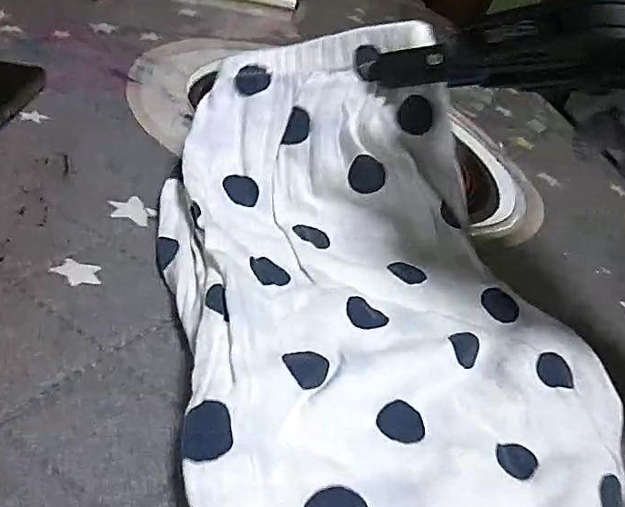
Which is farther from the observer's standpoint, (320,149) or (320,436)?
(320,149)

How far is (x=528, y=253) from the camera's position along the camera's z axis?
426 mm

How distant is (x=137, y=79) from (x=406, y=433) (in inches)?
13.32

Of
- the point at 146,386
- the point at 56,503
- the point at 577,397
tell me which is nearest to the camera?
the point at 56,503

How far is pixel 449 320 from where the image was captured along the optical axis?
0.29 meters

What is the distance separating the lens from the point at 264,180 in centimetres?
33.4

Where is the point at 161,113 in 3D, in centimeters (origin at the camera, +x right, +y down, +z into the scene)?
(-9.6, -9.4, 42.7)

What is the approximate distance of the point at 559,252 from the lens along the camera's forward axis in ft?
1.46

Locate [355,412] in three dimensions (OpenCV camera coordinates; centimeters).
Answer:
(1.5, 5.6, 23.4)

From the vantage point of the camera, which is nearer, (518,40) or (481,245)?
(518,40)

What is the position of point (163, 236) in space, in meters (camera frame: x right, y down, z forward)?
(-0.066, -0.009, 0.299)

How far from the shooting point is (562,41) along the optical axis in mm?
239

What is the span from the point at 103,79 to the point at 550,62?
1.031ft

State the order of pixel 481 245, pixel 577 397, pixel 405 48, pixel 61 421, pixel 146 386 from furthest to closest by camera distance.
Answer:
pixel 481 245 → pixel 405 48 → pixel 577 397 → pixel 146 386 → pixel 61 421

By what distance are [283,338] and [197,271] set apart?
5.0cm

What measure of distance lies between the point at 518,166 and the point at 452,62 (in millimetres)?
303

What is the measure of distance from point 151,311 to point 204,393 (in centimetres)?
6.2

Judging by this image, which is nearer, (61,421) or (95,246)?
(61,421)

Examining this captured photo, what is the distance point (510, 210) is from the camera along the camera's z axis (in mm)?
474

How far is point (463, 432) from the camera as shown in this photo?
0.24 metres

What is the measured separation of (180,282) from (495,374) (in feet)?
0.44

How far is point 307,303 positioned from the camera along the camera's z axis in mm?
279

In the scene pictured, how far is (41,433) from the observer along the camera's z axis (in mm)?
203
